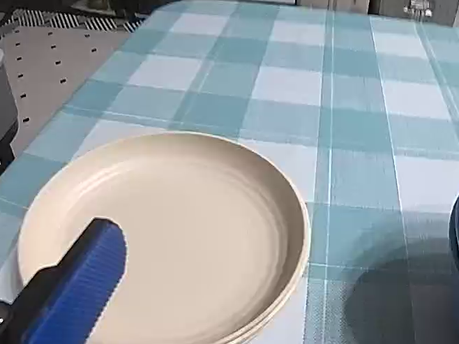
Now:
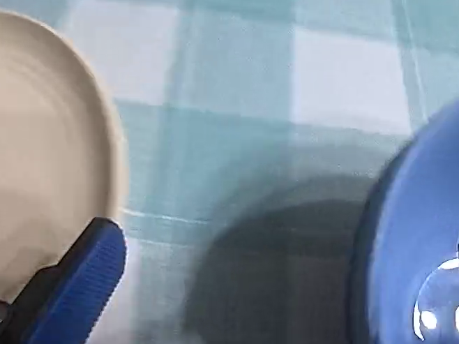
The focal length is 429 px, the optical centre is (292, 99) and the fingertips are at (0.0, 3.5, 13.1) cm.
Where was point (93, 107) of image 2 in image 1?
[283, 193]
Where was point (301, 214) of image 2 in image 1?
[415, 261]
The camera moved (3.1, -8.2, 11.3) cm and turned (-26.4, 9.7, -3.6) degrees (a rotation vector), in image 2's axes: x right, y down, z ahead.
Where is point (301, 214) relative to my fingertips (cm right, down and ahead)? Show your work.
Same point in image 1: (415, 261)
Lens distortion: too large to triangulate
Depth by eye: about 21.8 cm
Right of the camera: about 0.4 cm
Down from the camera: about 6.0 cm
Offset = (right, down, depth) - fingertips = (0.4, 6.0, 21.8) - (0.0, 3.5, 13.1) = (0.4, 2.5, 8.7) cm
Would closing now pinch that exact spot? no
